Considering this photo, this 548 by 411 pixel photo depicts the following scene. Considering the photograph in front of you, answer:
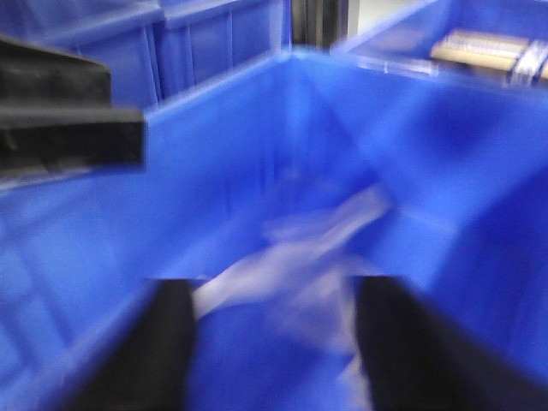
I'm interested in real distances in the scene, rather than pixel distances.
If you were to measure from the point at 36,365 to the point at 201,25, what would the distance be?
51.0 cm

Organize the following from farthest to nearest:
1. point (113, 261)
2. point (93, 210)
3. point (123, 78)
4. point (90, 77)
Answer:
point (123, 78), point (113, 261), point (93, 210), point (90, 77)

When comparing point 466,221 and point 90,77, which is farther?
point 466,221

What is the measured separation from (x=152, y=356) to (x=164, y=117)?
0.287m

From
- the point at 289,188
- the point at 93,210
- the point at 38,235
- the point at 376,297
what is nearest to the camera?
the point at 376,297

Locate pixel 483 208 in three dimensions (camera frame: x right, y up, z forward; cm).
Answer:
(20.9, -1.6, 42.5)

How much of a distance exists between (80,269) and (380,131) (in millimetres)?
309

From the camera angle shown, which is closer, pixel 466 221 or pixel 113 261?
pixel 113 261

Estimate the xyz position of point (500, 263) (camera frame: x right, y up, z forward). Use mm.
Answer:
(221, -68, 415)

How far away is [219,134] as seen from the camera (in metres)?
0.409

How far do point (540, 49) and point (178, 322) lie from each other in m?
0.779

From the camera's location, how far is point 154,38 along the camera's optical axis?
0.597 m

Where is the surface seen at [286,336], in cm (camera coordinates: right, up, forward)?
(1.1, -11.9, 35.3)

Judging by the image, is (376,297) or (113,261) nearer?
(376,297)

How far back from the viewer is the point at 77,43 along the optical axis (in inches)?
19.82

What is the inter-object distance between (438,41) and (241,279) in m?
0.592

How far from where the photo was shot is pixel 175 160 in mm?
371

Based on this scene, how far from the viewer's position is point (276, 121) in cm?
48.7

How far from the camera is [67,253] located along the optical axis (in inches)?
12.25

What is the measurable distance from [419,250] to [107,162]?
35.3 centimetres

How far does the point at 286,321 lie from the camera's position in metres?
0.364

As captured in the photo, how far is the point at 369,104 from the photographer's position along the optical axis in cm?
43.4

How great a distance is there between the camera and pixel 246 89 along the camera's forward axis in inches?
16.62
